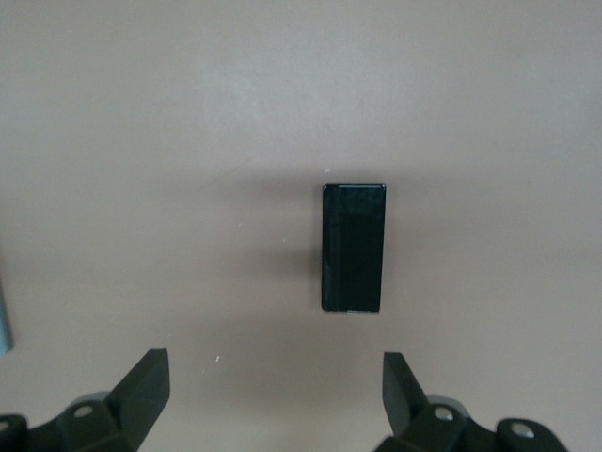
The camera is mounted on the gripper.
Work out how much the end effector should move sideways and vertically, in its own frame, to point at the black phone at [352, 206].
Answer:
2.7 inches right, 2.1 inches up
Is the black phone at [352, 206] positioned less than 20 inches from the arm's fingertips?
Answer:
Yep
